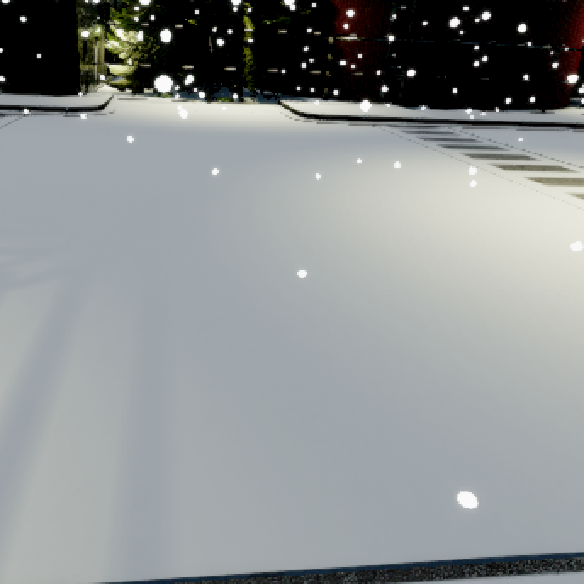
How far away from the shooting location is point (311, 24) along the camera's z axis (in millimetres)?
26516

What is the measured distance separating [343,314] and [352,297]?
43 centimetres

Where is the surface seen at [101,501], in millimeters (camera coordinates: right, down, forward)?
(-1089, 1170, 3085)

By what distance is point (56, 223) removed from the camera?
726 centimetres

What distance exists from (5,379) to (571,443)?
403cm

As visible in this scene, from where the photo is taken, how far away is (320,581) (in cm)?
288

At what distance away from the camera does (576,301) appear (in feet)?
20.9

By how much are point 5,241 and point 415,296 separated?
4.98 metres

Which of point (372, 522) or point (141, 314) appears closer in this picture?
point (372, 522)

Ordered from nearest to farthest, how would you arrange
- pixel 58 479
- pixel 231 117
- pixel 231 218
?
1. pixel 58 479
2. pixel 231 218
3. pixel 231 117

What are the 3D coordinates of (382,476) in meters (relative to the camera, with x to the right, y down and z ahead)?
(0.53, 1.11, 3.54)

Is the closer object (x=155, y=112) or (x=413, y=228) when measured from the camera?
(x=413, y=228)

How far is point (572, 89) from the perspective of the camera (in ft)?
106

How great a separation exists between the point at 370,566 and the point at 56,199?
7.27 m

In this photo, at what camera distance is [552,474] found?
376 cm

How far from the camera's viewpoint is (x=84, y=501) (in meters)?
3.07

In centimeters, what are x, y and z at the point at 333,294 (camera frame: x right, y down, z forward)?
(42, 0, 593)

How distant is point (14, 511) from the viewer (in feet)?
9.64

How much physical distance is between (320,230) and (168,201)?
260 cm

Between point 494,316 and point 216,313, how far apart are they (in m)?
2.80

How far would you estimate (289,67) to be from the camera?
2562 centimetres

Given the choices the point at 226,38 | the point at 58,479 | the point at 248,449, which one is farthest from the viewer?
the point at 226,38

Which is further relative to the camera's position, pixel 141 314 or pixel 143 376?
pixel 141 314
